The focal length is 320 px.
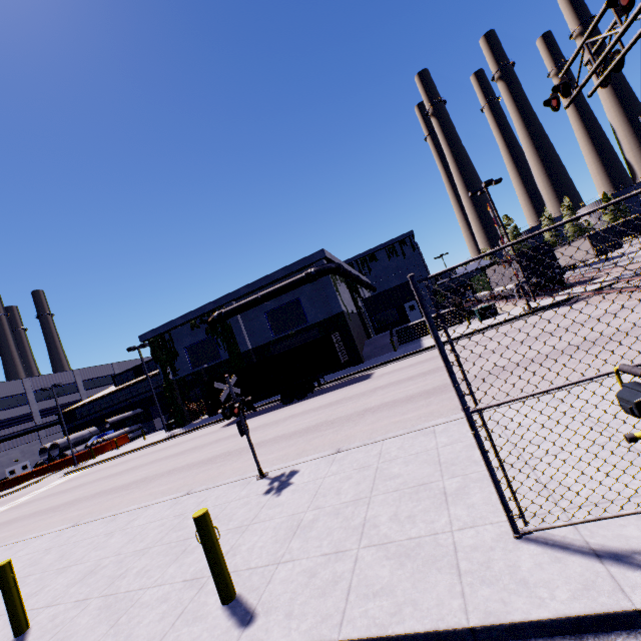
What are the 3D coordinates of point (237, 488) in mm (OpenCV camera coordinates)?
(-2185, 4437, 8477)

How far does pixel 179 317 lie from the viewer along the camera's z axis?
107 feet

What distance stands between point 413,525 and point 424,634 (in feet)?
4.97

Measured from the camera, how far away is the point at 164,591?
5.04 meters

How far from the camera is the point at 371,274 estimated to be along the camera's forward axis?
58.0 meters

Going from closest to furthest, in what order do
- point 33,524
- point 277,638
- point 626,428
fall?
1. point 277,638
2. point 626,428
3. point 33,524

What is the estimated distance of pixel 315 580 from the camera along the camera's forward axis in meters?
4.02

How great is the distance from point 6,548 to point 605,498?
689 inches

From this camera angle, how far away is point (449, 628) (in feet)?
9.25

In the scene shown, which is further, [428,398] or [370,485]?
[428,398]

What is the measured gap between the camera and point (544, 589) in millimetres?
2842

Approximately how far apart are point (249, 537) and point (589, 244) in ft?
155

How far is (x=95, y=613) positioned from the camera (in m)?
5.16

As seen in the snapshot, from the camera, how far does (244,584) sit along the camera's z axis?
4469 millimetres

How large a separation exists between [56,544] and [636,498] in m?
13.8

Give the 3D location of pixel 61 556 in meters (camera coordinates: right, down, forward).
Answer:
(-6.81, 6.20, 8.43)

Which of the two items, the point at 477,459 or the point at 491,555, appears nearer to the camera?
the point at 491,555

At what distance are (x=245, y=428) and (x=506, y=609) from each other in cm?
695

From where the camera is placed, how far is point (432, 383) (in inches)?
508

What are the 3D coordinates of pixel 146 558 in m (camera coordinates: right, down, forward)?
(-3.48, 4.77, 6.43)

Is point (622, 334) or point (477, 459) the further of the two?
point (622, 334)

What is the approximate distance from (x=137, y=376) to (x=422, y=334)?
43984 millimetres

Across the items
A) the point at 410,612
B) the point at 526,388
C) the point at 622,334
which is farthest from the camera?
the point at 622,334
